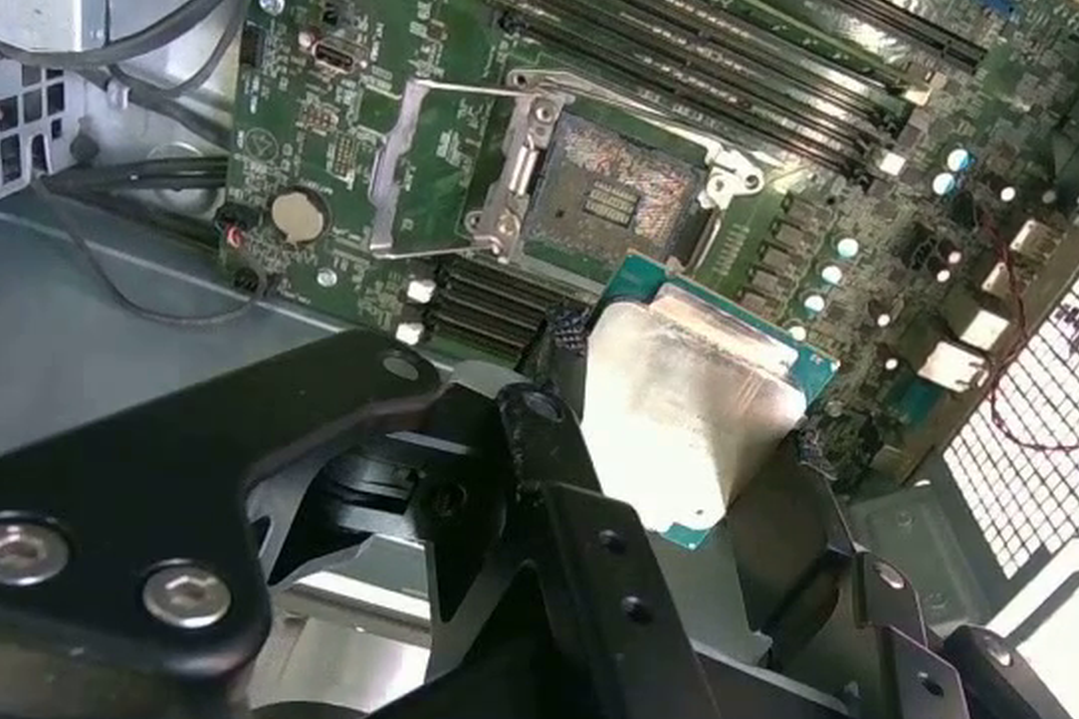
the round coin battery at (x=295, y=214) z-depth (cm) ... 30.8
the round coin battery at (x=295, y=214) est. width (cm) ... 2.2
